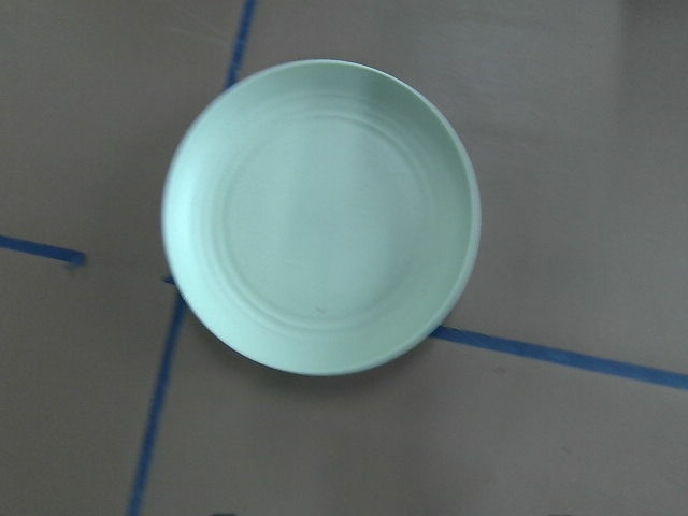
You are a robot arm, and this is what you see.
Guess how far point 410,154 is from the lens.
[A] 0.61 metres
[B] 0.37 metres
[C] 1.01 metres
B
For this image, determine the depth of point 478,395.
[A] 0.19 metres
[B] 0.64 metres
[C] 0.35 metres
[D] 0.11 metres
C
Please tell me the depth of point 181,126 as seen from the camera.
[A] 0.14 metres
[B] 0.41 metres
[C] 0.24 metres
[D] 0.70 metres
B
Along the viewing direction, how far away is point 664,363?
[A] 0.34 metres
[B] 0.21 metres
A
What's the distance to point 315,119 from the camera position?
[A] 0.21 metres
[B] 0.39 metres
[C] 0.71 metres
B
Can you estimate how far point 410,154 is from point 448,60?
[A] 0.08 metres
[B] 0.30 metres
[C] 0.05 metres
[D] 0.16 metres
A
depth from camera for point 448,60
[A] 0.63 metres
[B] 0.39 metres
[C] 0.24 metres
B
